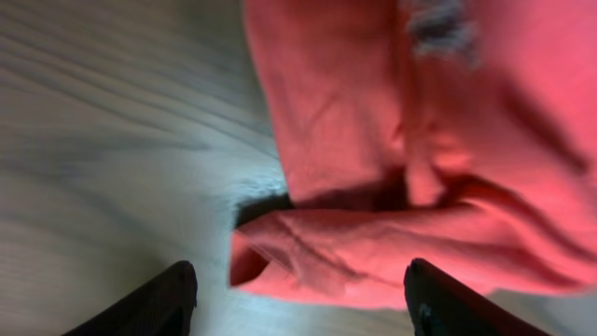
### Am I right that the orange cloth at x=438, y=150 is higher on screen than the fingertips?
yes

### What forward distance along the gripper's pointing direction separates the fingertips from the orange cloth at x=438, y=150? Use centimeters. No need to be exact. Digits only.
6

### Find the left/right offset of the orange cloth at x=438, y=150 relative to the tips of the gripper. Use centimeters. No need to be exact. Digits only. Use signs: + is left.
-6

